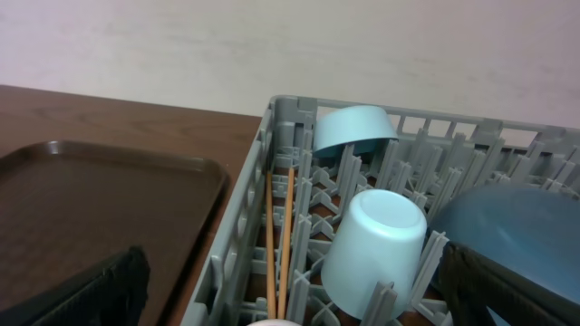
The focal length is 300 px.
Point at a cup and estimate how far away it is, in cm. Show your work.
Pixel: (373, 254)
Endpoints: (332, 244), (417, 266)
Apparent span = sqrt((417 - 332)^2 + (266 - 244)^2) = 88 px
True span ≈ 6.4 cm
Distance = focal length * true span / apparent span = 300 * 6.4 / 88 = 21.8 cm
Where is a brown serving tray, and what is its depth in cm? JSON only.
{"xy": [97, 198], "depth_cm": 35.8}
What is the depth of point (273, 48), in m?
0.556
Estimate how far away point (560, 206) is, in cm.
25.8
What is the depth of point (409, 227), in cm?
20.4
